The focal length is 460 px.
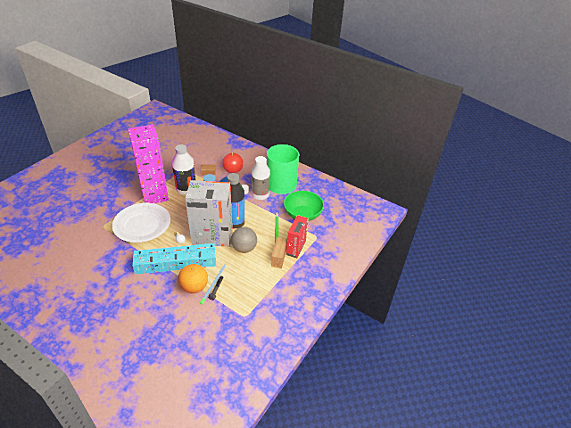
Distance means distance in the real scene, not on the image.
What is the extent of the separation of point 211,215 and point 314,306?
1.078ft

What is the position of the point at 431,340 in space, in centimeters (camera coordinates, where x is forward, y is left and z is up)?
(190.1, -60.0, -52.0)

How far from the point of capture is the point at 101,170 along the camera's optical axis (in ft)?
4.586

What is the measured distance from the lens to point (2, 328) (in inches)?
14.05

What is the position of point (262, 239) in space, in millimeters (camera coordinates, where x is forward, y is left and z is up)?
(1219, 60, -67)

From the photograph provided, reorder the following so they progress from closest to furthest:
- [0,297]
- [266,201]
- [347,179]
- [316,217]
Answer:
[0,297] → [316,217] → [266,201] → [347,179]

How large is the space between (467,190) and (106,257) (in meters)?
2.103

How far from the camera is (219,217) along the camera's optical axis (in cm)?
112.1

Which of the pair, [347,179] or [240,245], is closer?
[240,245]

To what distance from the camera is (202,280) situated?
105.2cm

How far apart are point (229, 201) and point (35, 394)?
32.32 inches

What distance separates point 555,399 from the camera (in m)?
1.736

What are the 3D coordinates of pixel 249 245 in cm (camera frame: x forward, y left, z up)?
(114.1, 8.9, -7.8)

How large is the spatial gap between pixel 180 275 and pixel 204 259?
0.086 m

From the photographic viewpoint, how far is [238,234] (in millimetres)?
1140

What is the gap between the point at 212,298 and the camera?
41.80 inches

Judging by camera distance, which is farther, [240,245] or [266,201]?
[266,201]

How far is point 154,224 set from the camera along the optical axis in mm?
1236

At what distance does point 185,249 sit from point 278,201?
32.4 centimetres

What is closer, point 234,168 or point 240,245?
point 240,245

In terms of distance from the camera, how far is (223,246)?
119.3cm

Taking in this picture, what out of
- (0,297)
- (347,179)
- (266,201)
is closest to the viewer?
(0,297)

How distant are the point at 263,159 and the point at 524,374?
1373 millimetres
